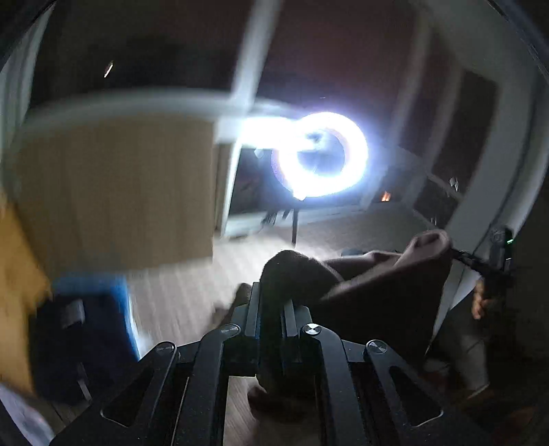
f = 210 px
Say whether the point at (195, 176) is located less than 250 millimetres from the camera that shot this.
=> No
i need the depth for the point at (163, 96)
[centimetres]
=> Roughly 37.7 centimetres.
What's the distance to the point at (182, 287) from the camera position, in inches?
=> Maybe 19.6 inches.
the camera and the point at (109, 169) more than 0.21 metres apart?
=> Yes
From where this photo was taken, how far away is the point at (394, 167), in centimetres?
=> That's 107.3 centimetres.
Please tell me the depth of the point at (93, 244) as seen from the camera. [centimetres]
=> 41.4 centimetres.
